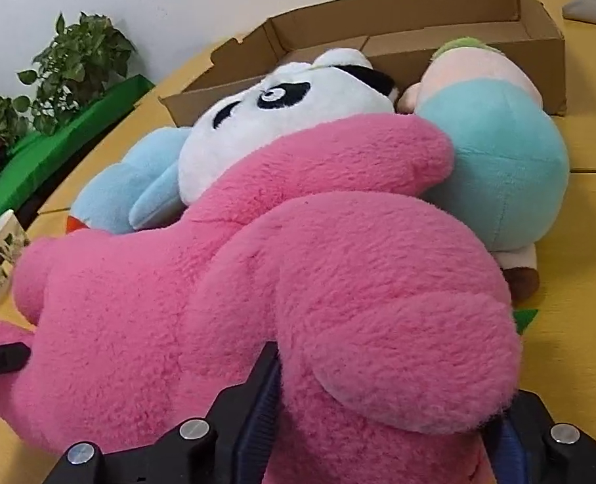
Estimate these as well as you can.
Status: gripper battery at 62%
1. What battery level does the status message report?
The gripper battery is at 62%.
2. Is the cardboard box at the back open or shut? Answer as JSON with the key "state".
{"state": "open"}
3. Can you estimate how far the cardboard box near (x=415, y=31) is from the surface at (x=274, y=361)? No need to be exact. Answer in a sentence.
The actual distance between the surface at (x=274, y=361) and the cardboard box near (x=415, y=31) is close to 64 cm.
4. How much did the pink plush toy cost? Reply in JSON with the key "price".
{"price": "can't tell from the photo"}
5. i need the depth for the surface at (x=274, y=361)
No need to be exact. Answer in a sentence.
The surface at (x=274, y=361) sits 11 cm from the camera.
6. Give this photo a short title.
Soft Toys on a Yellow Table
